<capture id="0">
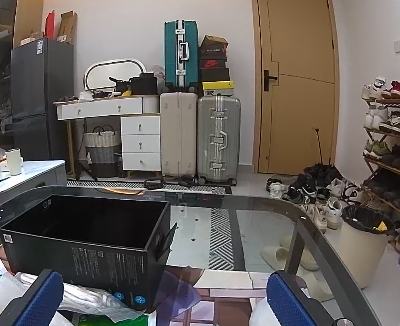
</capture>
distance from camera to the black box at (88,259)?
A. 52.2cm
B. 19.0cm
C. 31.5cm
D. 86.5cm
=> B
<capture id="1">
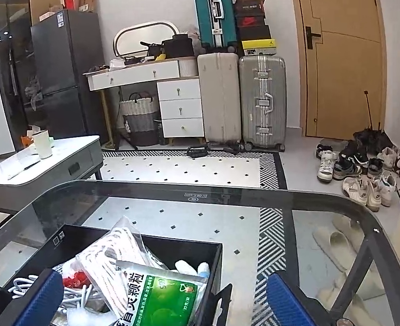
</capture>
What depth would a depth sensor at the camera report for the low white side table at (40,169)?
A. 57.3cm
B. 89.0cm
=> B
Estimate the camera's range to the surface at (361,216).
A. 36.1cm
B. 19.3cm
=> A
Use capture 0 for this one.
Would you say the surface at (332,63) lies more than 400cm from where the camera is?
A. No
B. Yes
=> A
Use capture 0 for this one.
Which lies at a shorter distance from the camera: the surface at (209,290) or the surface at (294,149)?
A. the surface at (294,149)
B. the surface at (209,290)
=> B
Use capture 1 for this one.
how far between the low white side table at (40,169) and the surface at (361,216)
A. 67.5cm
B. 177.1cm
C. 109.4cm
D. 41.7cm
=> C
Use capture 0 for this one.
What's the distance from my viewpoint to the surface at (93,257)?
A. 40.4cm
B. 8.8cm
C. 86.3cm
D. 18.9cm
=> D
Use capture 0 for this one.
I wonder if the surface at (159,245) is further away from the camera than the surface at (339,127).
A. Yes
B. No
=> B
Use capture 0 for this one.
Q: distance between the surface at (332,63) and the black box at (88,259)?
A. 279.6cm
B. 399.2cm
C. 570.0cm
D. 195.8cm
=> A
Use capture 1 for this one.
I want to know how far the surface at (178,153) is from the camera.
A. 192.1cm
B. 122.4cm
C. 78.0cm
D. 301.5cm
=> A
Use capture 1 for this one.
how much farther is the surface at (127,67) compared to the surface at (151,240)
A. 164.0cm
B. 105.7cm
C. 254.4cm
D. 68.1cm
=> A
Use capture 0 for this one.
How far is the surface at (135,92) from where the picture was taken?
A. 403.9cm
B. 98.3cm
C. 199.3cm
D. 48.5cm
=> C
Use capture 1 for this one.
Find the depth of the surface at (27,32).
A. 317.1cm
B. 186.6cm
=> B
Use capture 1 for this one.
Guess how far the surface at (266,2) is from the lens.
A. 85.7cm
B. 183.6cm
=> B
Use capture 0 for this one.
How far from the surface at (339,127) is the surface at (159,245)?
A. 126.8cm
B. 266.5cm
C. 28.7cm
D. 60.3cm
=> B
